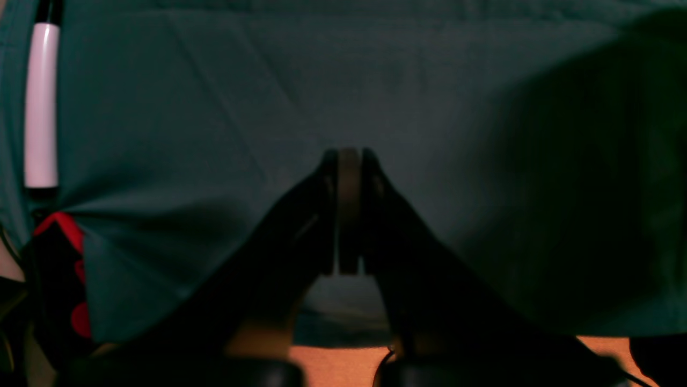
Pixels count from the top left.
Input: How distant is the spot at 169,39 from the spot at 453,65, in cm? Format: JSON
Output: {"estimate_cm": 16.2}
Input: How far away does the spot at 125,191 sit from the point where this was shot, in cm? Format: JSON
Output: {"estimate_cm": 18.0}
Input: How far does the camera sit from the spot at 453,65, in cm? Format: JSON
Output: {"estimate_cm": 15.3}
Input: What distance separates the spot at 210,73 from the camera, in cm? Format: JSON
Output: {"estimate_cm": 16.9}
